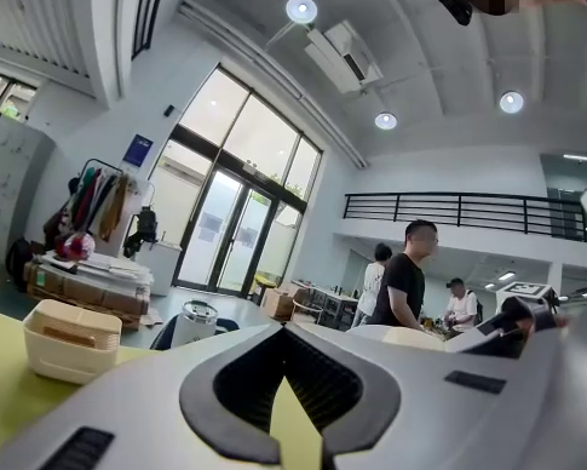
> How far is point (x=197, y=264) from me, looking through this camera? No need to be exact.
316 cm.
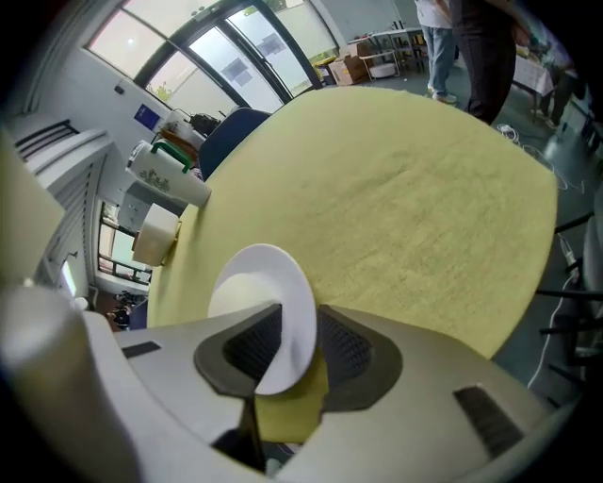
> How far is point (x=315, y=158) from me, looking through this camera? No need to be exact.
18 cm.
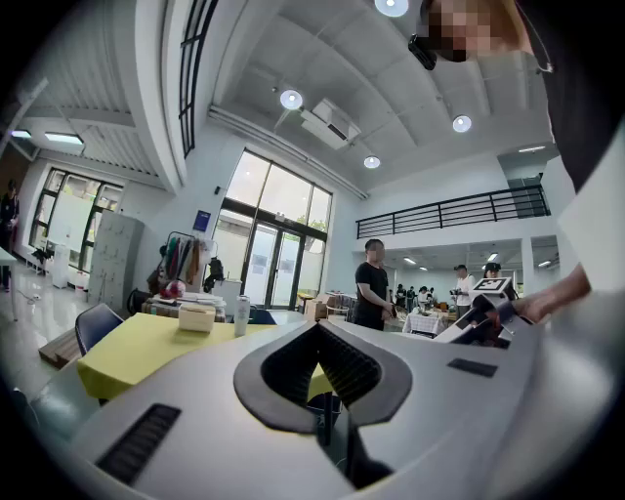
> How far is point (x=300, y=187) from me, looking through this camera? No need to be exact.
490 cm.
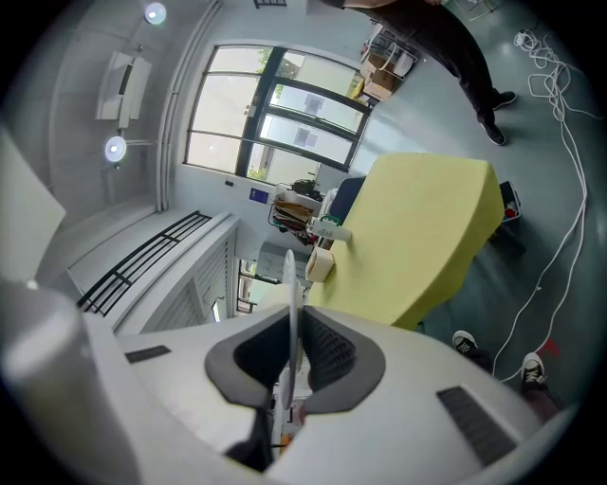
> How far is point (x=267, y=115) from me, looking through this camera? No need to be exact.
274 cm.
